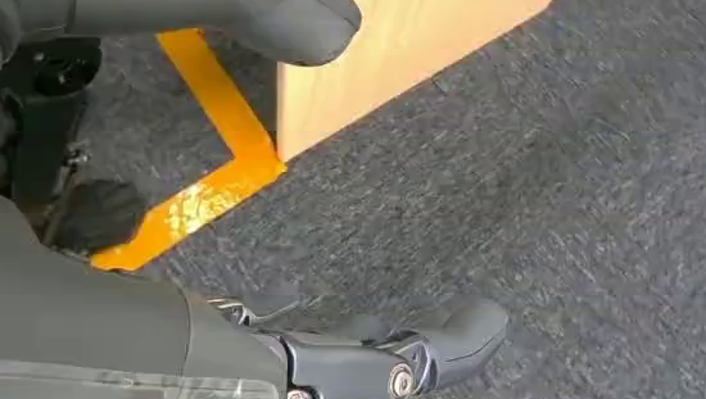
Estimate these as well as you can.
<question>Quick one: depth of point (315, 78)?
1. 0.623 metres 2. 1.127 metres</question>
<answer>1</answer>
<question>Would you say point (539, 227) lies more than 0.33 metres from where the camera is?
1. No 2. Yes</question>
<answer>2</answer>
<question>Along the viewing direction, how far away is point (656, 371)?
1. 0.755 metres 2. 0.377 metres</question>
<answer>1</answer>
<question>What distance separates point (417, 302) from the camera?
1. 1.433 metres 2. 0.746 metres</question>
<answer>2</answer>
